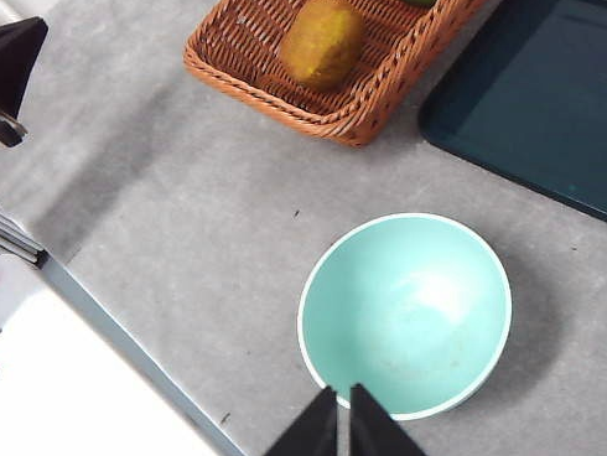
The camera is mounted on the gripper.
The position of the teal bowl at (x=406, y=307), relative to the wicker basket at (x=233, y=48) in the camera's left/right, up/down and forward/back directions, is 13.4 centimetres right, 21.3 centimetres down and 11.7 centimetres back.
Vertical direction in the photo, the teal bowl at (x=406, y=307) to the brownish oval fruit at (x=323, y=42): up.
